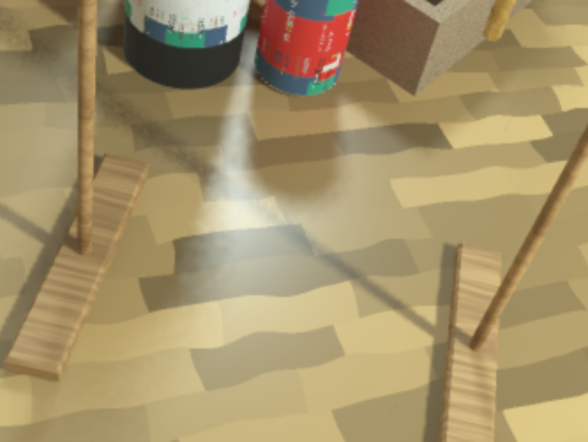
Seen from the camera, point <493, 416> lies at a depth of 54.4 cm.
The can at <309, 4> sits 63.3 cm from the camera.
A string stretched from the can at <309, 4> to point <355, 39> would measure 10.8 cm.
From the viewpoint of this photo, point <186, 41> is 65.4 cm away.
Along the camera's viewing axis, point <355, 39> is 73.4 cm out.
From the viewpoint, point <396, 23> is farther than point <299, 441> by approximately 16.8 cm.
